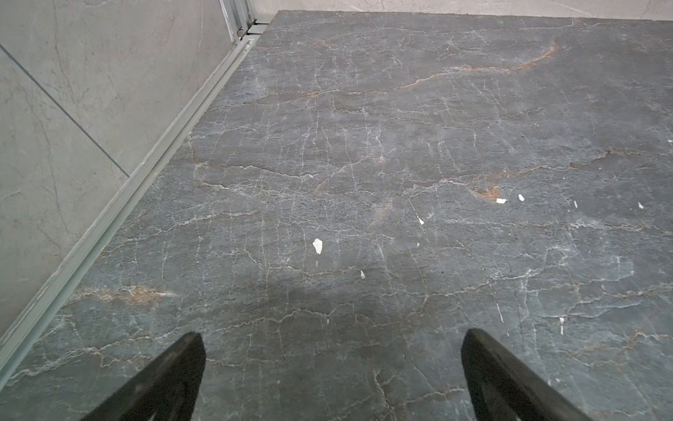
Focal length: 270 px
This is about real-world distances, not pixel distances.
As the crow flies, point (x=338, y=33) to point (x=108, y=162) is 294 mm.
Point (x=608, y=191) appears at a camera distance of 185 mm.
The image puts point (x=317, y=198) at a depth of 199 mm.
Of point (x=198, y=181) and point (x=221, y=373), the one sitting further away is point (x=198, y=181).
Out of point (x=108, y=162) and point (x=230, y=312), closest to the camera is point (x=230, y=312).
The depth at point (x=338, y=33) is 339 mm.
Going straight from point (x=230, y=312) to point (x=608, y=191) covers 260 mm.
